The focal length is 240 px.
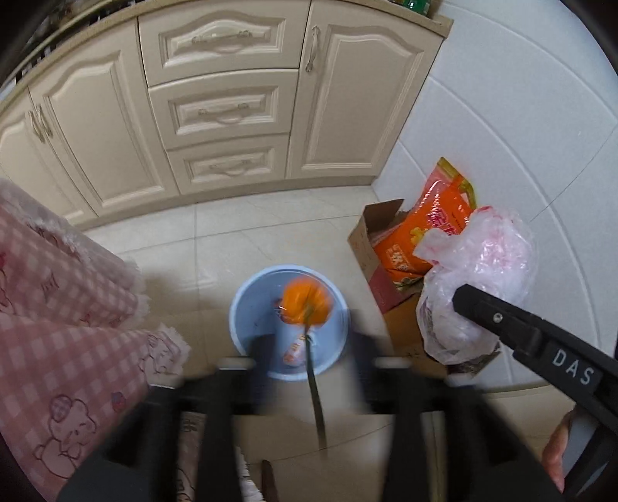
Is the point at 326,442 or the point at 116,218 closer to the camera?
the point at 326,442

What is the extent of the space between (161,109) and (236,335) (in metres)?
0.62

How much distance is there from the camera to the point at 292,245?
860 mm

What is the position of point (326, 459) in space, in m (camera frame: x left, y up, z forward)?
(-0.048, -0.626, 0.541)

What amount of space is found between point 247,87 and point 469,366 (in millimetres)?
936

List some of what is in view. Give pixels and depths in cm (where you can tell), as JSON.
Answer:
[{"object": "pink checked tablecloth", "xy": [58, 328]}, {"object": "blue bin", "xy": [247, 309], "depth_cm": 54.6}, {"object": "orange flower", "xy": [306, 306]}]

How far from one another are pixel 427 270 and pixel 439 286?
59.9cm

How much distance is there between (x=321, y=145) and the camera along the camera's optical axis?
76.9cm

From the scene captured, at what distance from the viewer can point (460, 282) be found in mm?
127

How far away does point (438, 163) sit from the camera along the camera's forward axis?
572 mm

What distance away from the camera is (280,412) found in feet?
1.97

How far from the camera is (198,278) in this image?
2.448 ft

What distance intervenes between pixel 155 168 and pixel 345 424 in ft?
3.38

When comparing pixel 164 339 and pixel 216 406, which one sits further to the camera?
pixel 164 339

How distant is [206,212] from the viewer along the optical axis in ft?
2.83

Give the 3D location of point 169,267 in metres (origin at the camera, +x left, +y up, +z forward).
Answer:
(0.505, -0.034, 0.742)

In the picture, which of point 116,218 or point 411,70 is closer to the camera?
point 411,70

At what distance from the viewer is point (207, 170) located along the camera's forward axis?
2.387ft
